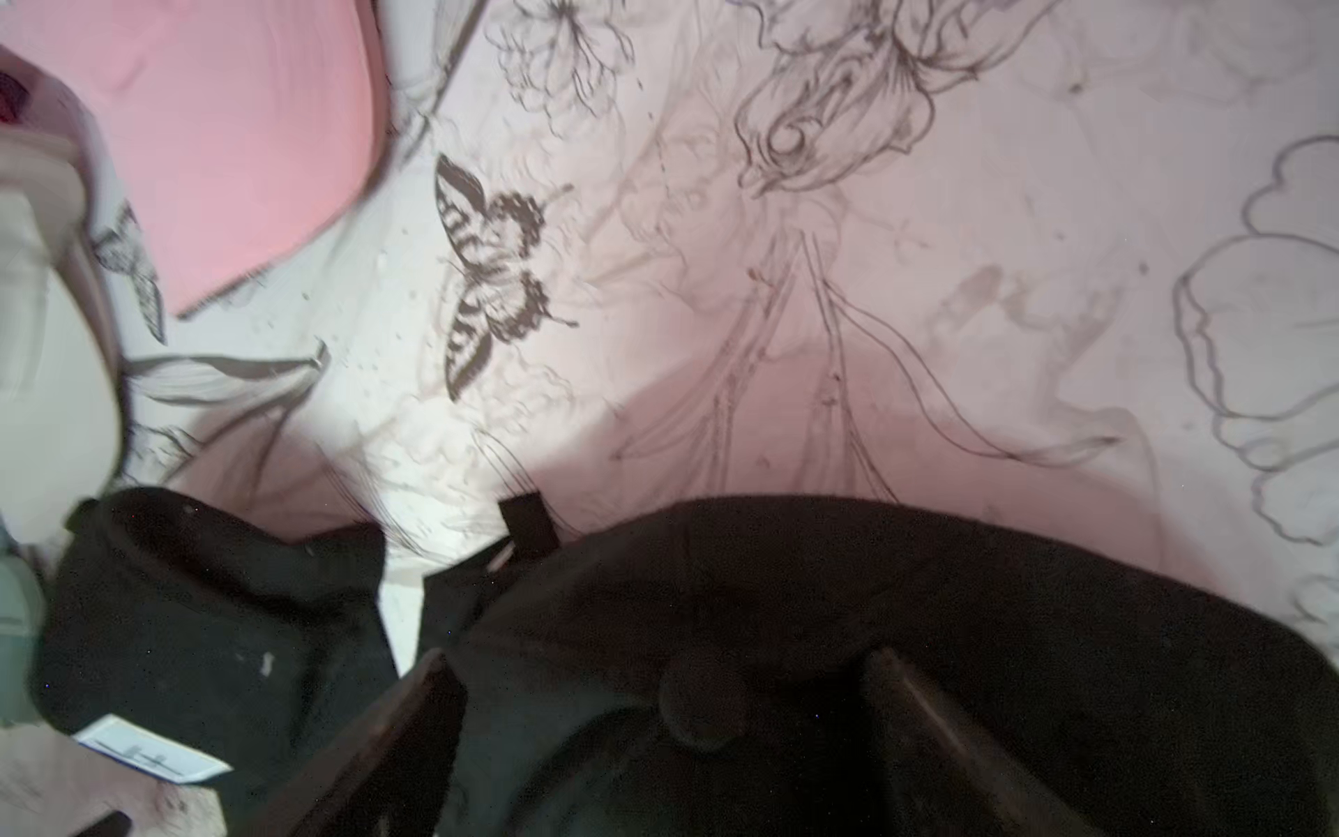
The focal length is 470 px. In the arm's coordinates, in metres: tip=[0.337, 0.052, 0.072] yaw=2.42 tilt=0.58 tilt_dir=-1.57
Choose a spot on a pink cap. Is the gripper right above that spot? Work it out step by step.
Pink cap: pixel (234, 97)
Spot straight below the gripper: (740, 566)
Error right in the picture ≈ -0.178 m
Error up in the picture ≈ 0.154 m
Picture right, in the arm's axes = (cos(yaw), sin(yaw)) = (cos(2.42), sin(2.42)) = (-0.751, 0.661)
Picture up, in the arm's axes = (-sin(yaw), cos(yaw)) = (-0.661, -0.751)
Move = error right · picture right + error up · picture up = -0.178 · (-0.751, 0.661) + 0.154 · (-0.661, -0.751) = (0.032, -0.233) m
New position = tip + move = (0.337, 0.052) + (0.032, -0.233) = (0.369, -0.181) m
Distance to move = √(0.032² + (-0.233)²) = 0.235 m
Lined up (within 0.02 m)? 0.235 ≥ 0.02, so no
